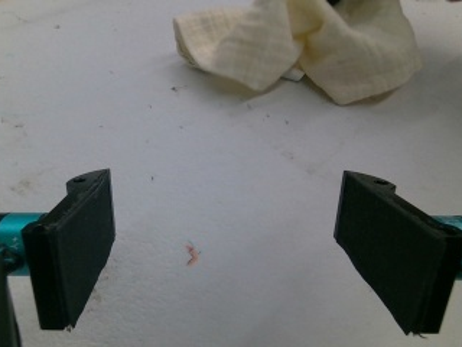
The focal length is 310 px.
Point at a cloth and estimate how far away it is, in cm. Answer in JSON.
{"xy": [347, 41], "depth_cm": 22.3}
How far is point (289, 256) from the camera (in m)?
0.160
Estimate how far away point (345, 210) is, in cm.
10.2
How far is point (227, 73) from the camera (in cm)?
23.5
